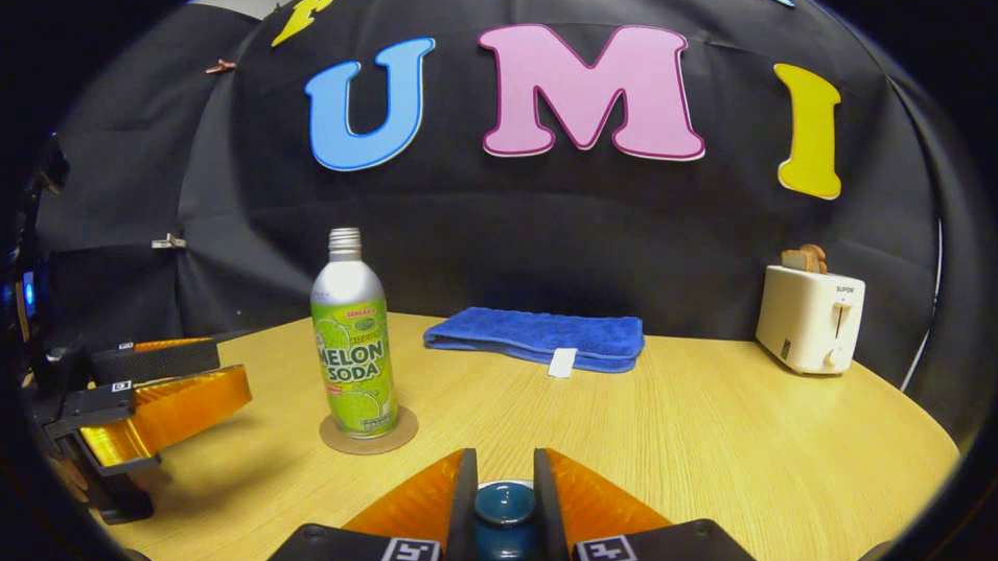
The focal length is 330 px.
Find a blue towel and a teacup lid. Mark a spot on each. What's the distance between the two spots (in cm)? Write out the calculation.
Blue towel: at (534, 336), depth ≈ 57.0 cm
Teacup lid: at (503, 515), depth ≈ 9.7 cm
Difference across the image ≈ 6.1 cm
Depth difference = 57.0 − 9.7 = 47.3 cm
Distance = √(difference across the image² + depth difference²) = √(6.1² + 47.3²) = 47.7 cm
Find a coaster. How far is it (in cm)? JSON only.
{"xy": [370, 445], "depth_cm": 25.7}
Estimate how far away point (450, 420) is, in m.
0.323
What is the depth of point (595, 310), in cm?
63.7
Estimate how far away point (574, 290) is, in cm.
63.1
